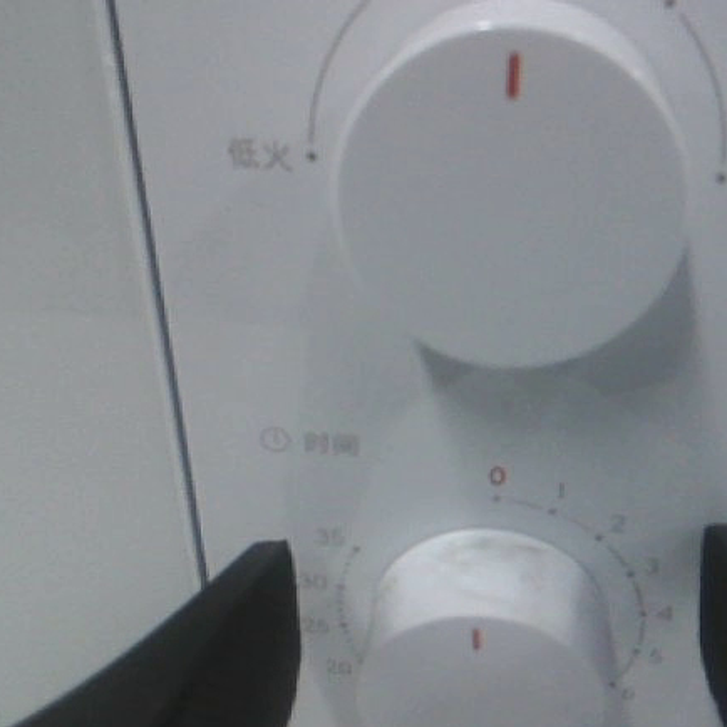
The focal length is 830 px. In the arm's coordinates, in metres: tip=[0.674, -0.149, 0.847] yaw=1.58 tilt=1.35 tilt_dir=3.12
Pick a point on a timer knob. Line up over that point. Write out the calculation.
Timer knob: at (479, 644)
Going straight down, the gripper lands at: (490, 588)
Offset right in the image ~ -0.001 m
Offset up in the image ~ -0.009 m
Image right, in the arm's axes = (cos(yaw), sin(yaw)) = (cos(1.58), sin(1.58)) = (-0.009, 1.000)
Image up, in the arm's axes = (-sin(yaw), cos(yaw)) = (-1.000, -0.009)
Move = offset right * image right + offset up * image up = -0.001 * (-0.009, 1.000) + (-0.009) * (-1.000, -0.009) = (0.009, -0.001) m
Target = tip + move = (0.674, -0.149) + (0.009, -0.001) = (0.683, -0.150) m
Length of the move = sqrt(0.009**2 + (-0.001)**2) = 0.009 m
Lined up before moving (within 0.02 m)? 0.009 < 0.02, so yes
